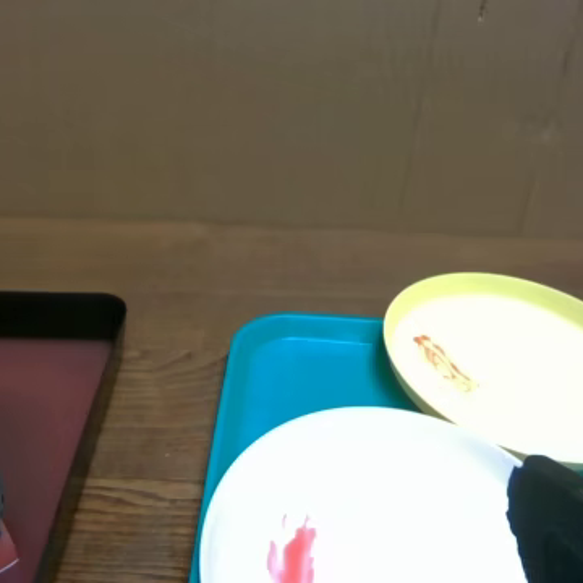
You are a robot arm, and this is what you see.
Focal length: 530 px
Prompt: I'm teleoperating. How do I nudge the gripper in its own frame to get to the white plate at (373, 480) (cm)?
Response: right 6.5 cm, down 15.0 cm and forward 14.6 cm

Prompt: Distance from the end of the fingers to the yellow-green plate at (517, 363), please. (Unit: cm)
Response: 35.0 cm

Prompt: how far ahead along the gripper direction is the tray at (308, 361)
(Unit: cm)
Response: 26.1 cm

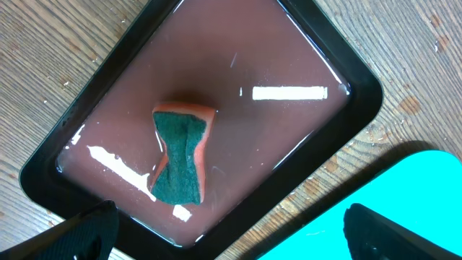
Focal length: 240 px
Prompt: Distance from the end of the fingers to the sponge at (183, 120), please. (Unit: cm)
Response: 11.4 cm

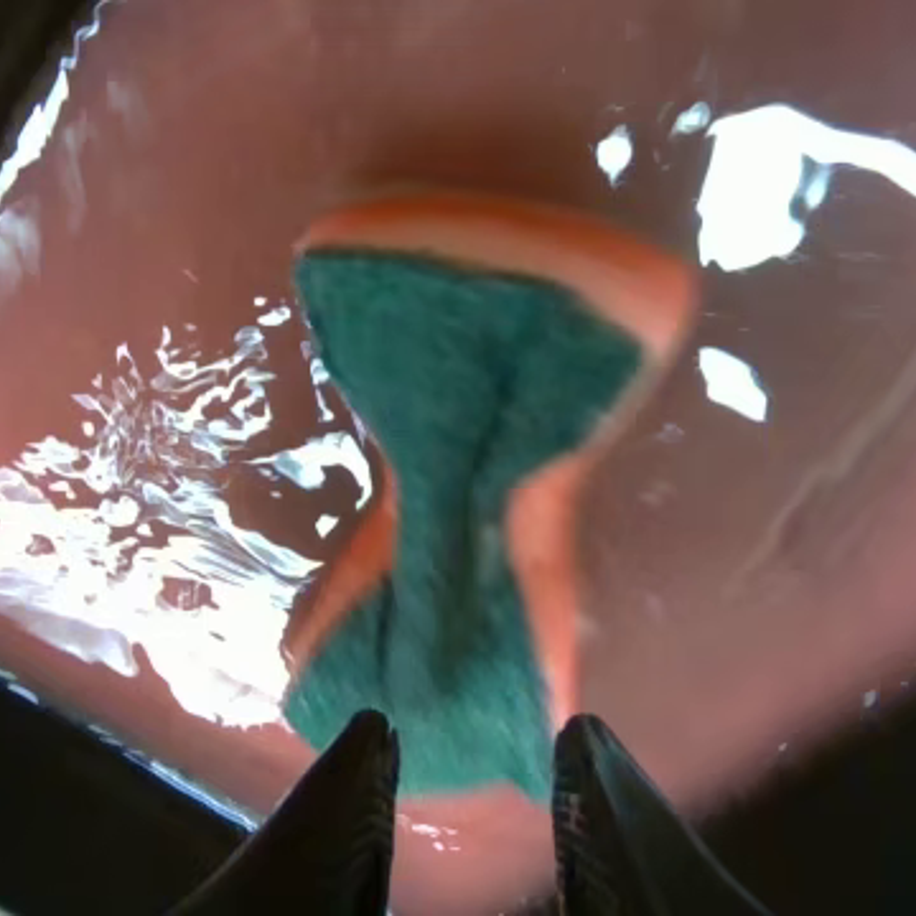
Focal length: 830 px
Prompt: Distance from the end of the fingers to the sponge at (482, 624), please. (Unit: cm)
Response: 2.4 cm

